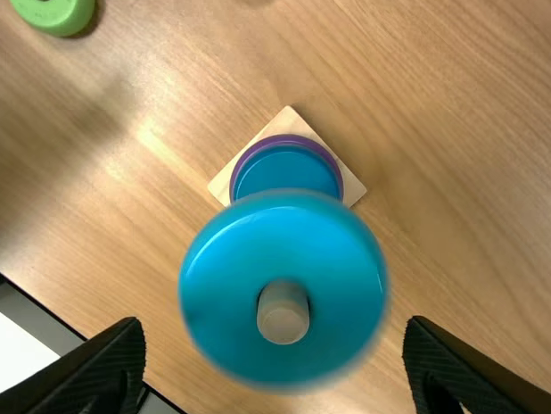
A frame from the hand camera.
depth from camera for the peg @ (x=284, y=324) Roughly 8.6 cm.
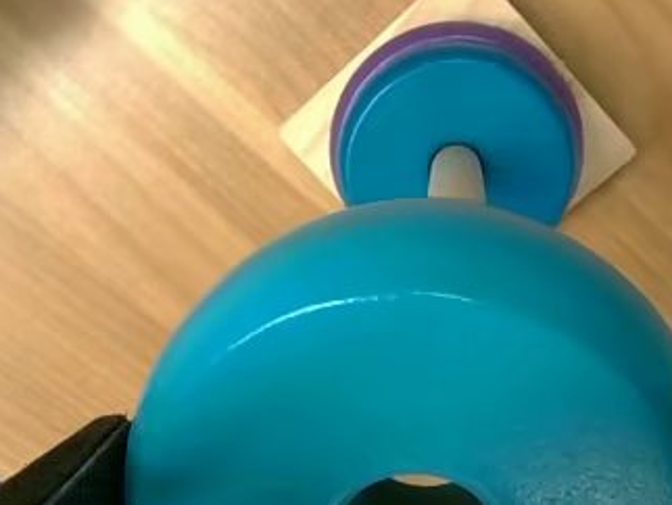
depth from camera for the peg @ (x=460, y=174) Roughly 20.1 cm.
